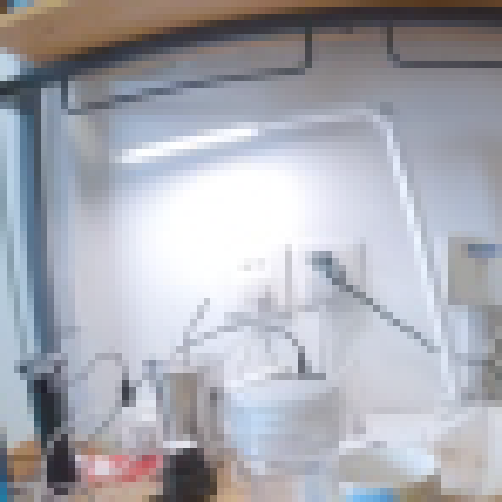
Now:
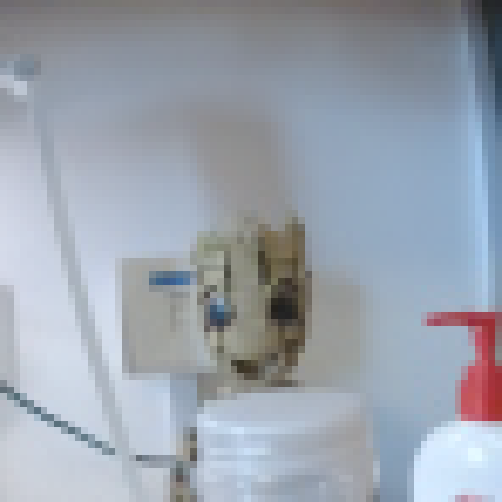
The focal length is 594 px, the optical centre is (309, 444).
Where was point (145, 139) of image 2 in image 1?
[451, 155]
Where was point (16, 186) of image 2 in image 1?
[367, 179]
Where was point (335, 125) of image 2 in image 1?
out of view
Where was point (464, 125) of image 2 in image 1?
out of view
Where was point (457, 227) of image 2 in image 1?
out of view
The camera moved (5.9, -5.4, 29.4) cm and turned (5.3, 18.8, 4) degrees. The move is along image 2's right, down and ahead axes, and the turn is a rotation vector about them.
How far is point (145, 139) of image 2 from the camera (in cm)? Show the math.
Same point in image 1: (451, 155)
Lens distortion: too large to triangulate
Estimated depth ≈ 42.8 cm
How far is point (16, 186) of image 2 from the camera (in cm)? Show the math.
Same point in image 1: (367, 179)
Lens distortion: too large to triangulate
Estimated depth ≈ 41.1 cm
